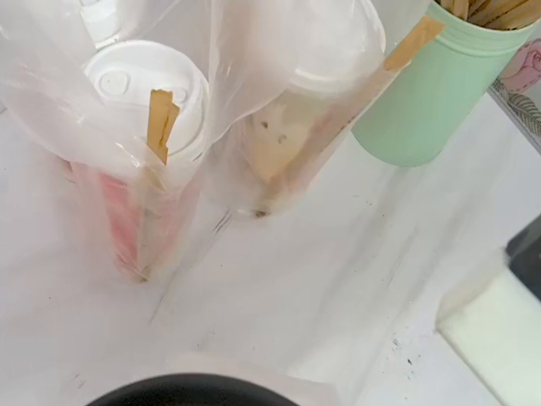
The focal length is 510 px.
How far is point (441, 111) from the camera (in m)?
0.448
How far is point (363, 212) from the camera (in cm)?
49.0
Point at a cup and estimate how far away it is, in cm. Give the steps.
Pixel: (422, 107)
Endpoints: (390, 163), (476, 25)
Size in pixels = sqrt((476 - 390)**2 + (163 - 25)**2) = 163 px
True size ~ 14.2 cm
Depth = focal length * true size / size in pixels = 510 * 14.2 / 163 = 44.4 cm
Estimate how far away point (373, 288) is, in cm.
45.8
